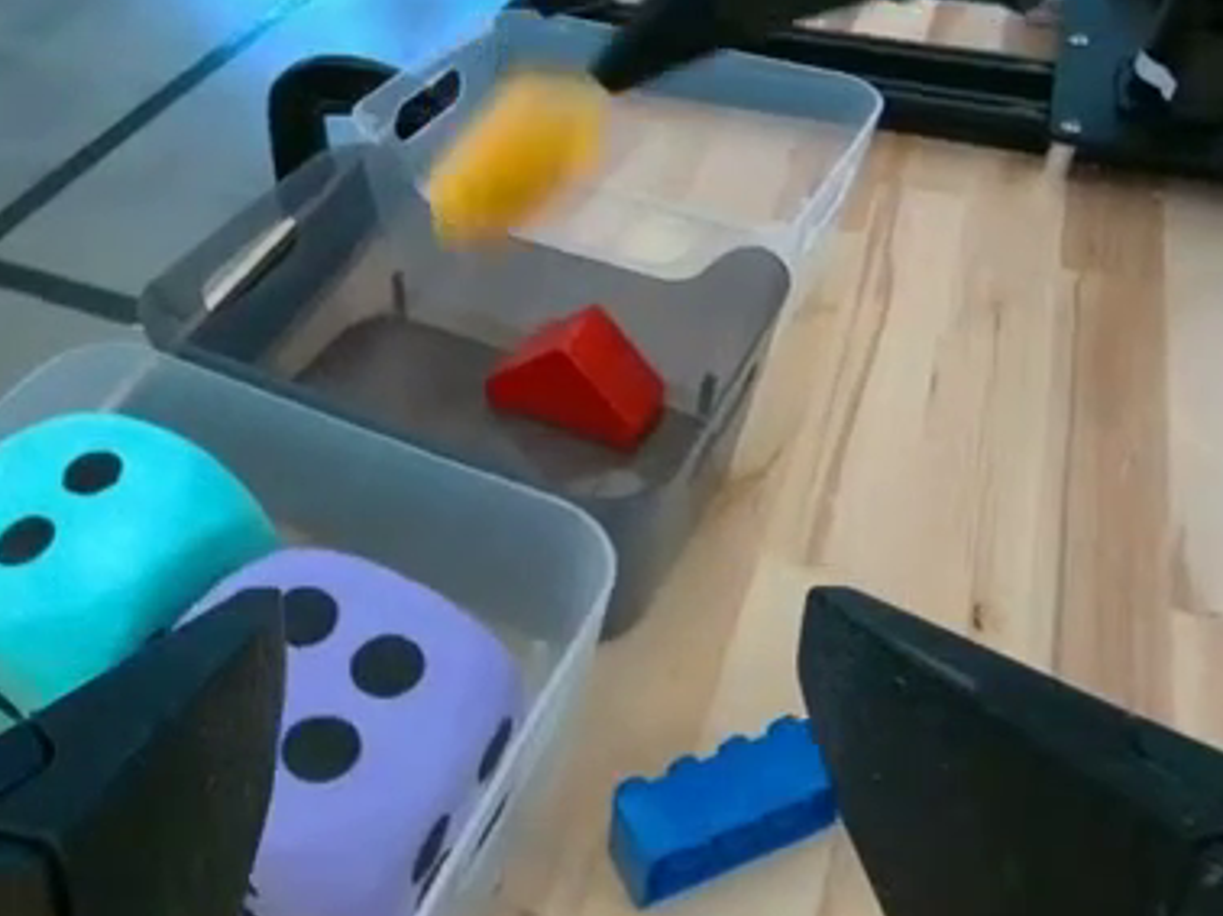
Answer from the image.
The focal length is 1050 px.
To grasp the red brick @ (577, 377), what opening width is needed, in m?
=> Approximately 0.059 metres
